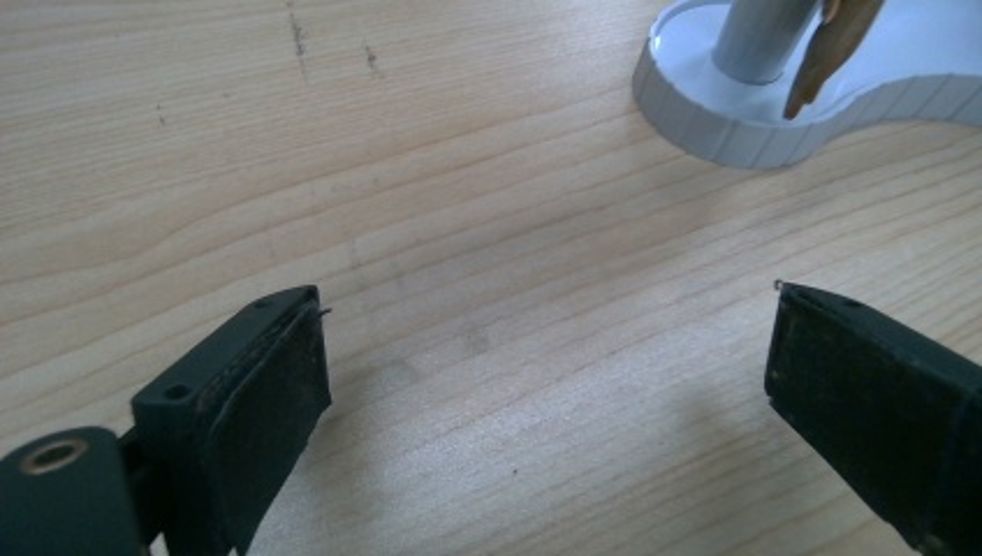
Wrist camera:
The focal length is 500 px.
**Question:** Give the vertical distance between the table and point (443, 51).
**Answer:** Its height is 0.0 inches.

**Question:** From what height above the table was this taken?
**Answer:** It's 4.2 inches up.

